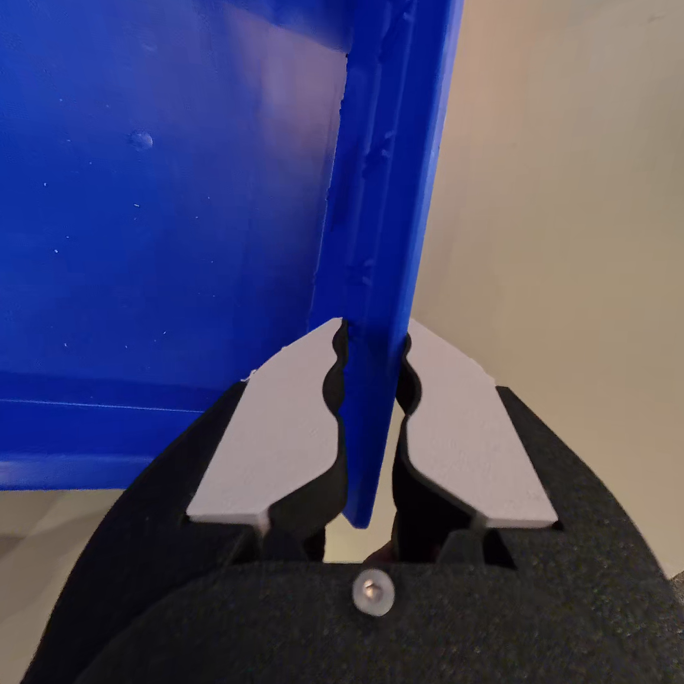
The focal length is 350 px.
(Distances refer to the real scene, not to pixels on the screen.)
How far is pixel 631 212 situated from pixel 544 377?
0.14 m

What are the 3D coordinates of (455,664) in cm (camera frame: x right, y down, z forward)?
(1.4, 4.0, 4.1)

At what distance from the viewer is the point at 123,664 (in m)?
0.04

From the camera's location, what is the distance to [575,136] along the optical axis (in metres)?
0.23

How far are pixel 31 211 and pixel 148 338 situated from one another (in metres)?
0.07

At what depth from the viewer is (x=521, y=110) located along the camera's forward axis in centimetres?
22.1

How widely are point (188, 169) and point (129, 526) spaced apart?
0.17m

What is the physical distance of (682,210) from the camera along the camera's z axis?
261 mm

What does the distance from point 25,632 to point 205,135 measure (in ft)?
0.89

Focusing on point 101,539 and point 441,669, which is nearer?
point 441,669

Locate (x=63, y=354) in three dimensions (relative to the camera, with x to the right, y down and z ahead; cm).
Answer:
(-12.9, 0.6, 17.6)

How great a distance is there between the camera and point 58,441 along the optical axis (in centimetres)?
15.6

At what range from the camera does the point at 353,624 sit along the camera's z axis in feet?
0.15

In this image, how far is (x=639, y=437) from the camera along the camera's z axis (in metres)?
0.28

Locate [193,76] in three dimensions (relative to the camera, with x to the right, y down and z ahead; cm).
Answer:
(-6.7, -12.3, 17.2)

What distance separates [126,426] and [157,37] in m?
0.18

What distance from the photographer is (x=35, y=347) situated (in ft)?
0.57

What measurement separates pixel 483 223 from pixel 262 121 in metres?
0.14

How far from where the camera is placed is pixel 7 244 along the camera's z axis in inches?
6.55
